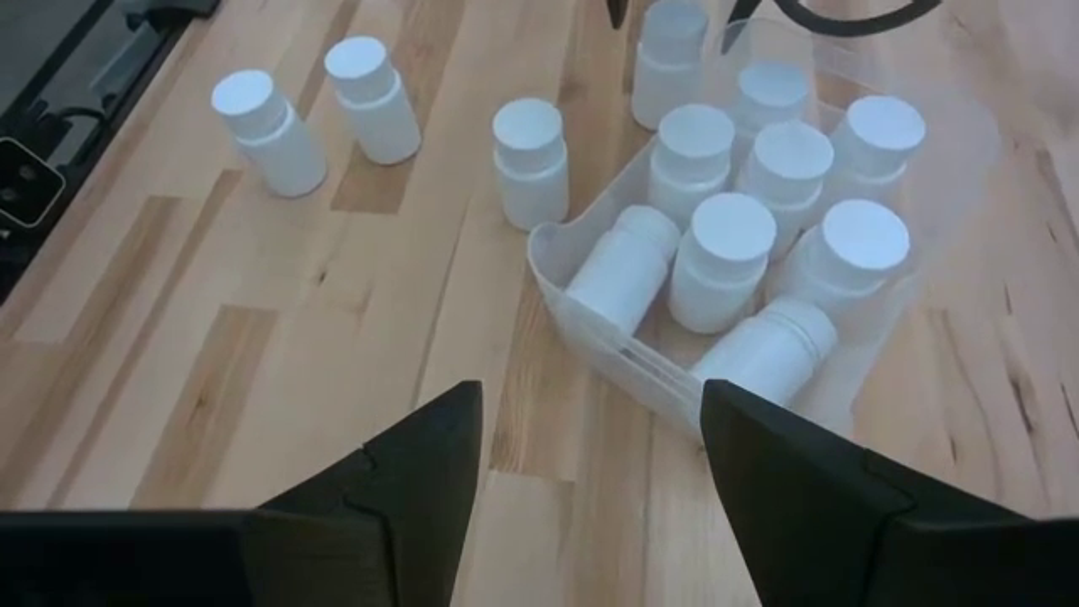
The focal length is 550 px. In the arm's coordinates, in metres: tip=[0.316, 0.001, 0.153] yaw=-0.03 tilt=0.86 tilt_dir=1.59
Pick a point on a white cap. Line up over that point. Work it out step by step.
White cap: pixel (248, 102)
Spot straight below the gripper: (582, 519)
Offset right in the picture ≈ -0.179 m
Offset up in the picture ≈ 0.207 m
Picture right, in the arm's axes = (cos(yaw), sin(yaw)) = (cos(-0.03), sin(-0.03)) = (1.000, -0.030)
Picture up, in the arm's axes = (-sin(yaw), cos(yaw)) = (0.030, 1.000)
Move = offset right × picture right + offset up × picture up = -0.179 × (1.000, -0.030) + 0.207 × (0.030, 1.000) = (-0.173, 0.212) m
New position = tip + move = (0.316, 0.001) + (-0.173, 0.212) = (0.143, 0.213) m
Distance to move = √((-0.173)² + 0.212²) = 0.274 m
Lined up to begin with (within 0.02 m)? 0.274 ≥ 0.02, so no
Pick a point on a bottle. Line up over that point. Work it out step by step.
Bottle: pixel (272, 135)
Spot straight below the gripper: (582, 519)
Offset right in the picture ≈ -0.175 m
Offset up in the picture ≈ 0.202 m
Picture right, in the arm's axes = (cos(yaw), sin(yaw)) = (cos(-0.03), sin(-0.03)) = (1.000, -0.030)
Picture up, in the arm's axes = (-sin(yaw), cos(yaw)) = (0.030, 1.000)
Move = offset right × picture right + offset up × picture up = -0.175 × (1.000, -0.030) + 0.202 × (0.030, 1.000) = (-0.169, 0.207) m
New position = tip + move = (0.316, 0.001) + (-0.169, 0.207) = (0.147, 0.208) m
Distance to move = √((-0.169)² + 0.207²) = 0.267 m
Lined up to begin with (within 0.02 m)? 0.267 ≥ 0.02, so no
